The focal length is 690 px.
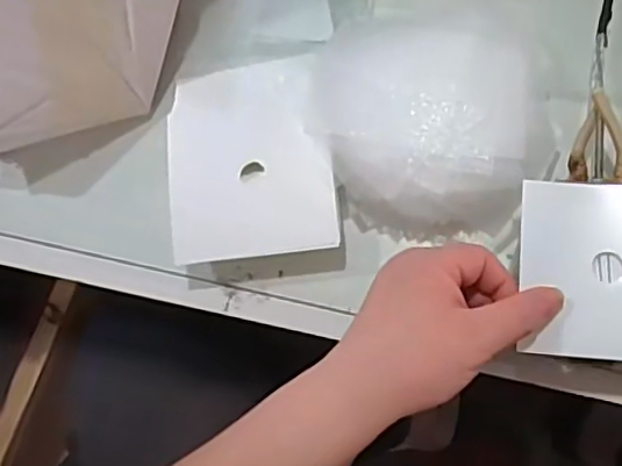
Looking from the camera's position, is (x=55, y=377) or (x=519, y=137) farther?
(x=55, y=377)

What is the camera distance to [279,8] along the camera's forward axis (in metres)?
0.481

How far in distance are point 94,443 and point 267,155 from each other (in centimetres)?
41.2

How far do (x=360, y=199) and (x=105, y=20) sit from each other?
0.192m

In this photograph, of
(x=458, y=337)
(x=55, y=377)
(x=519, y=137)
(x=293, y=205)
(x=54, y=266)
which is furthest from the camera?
(x=55, y=377)

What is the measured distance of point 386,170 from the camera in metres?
0.401

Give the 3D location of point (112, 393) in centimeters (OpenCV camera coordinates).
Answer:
(-18.2, 15.0, 72.0)

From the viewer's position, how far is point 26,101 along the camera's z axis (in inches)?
18.01

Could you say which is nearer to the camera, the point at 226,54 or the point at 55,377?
the point at 226,54

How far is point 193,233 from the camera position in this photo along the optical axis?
434mm

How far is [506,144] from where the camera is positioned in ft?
1.273

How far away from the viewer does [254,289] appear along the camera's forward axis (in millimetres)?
447

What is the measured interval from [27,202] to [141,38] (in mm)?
132

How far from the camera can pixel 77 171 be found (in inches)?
19.43

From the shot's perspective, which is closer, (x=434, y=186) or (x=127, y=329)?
(x=434, y=186)

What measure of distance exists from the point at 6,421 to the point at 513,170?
0.506m

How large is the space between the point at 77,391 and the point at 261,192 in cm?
36.8

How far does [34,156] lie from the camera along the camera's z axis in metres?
0.498

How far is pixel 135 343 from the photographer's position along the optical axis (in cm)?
72.4

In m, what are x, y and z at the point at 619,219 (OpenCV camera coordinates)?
(0.170, -0.007, 0.361)

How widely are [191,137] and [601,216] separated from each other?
0.250 metres

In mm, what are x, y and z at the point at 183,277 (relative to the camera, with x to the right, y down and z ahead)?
(-76, 26, 455)

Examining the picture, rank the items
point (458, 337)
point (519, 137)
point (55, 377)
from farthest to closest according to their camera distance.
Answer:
point (55, 377), point (519, 137), point (458, 337)
